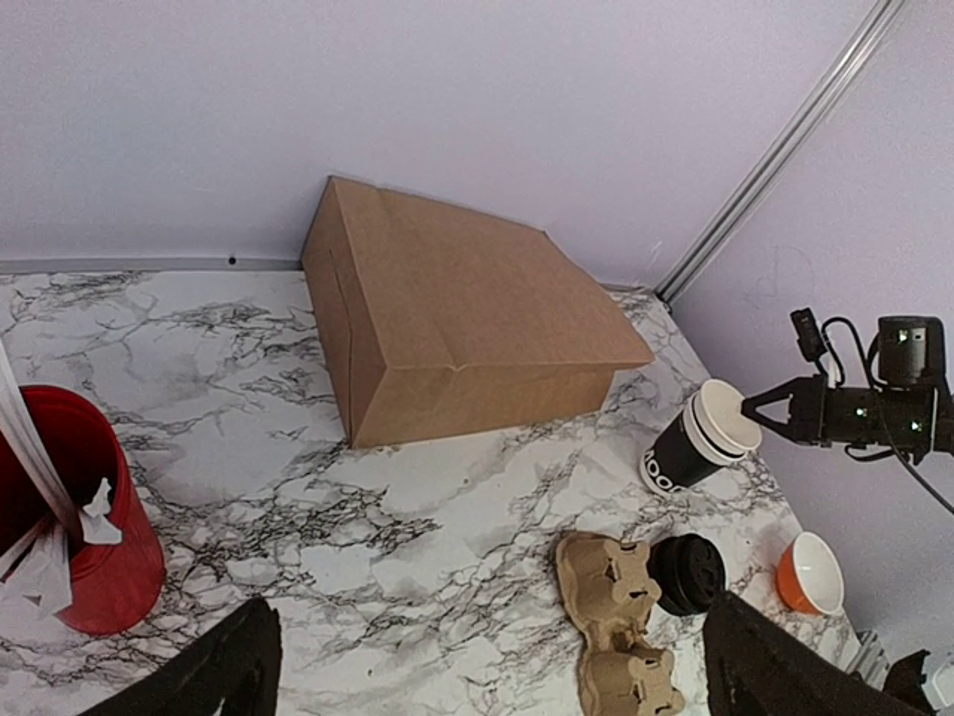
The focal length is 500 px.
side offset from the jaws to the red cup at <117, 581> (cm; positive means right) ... -20
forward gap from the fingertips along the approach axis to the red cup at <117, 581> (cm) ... 8
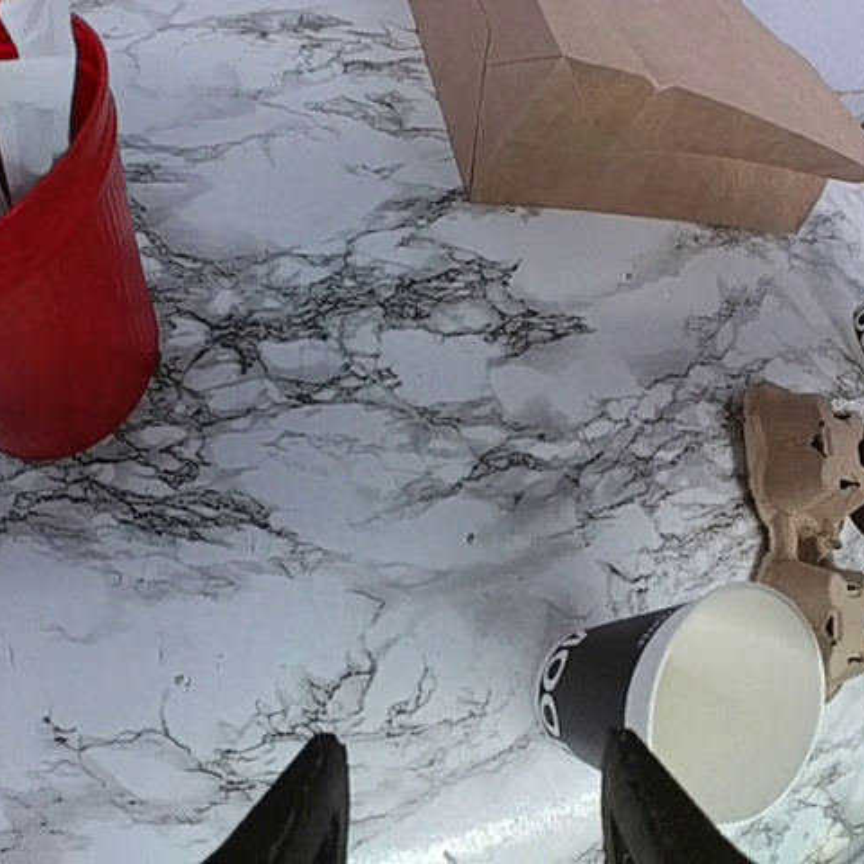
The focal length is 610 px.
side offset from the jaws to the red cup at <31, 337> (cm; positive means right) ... -13
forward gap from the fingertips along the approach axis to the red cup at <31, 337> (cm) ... 8
